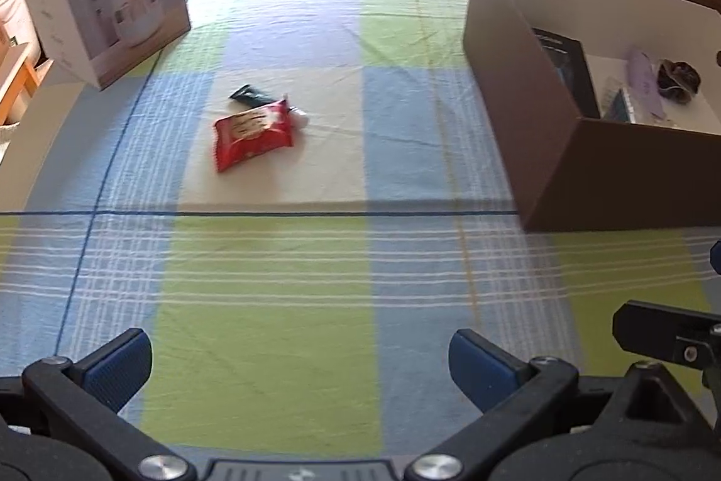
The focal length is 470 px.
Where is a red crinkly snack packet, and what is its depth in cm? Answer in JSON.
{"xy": [259, 130], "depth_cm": 36.1}
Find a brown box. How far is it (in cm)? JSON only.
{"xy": [577, 172], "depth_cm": 26.8}
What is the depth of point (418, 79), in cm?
43.2
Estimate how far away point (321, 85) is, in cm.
43.0
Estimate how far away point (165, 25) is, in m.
0.461
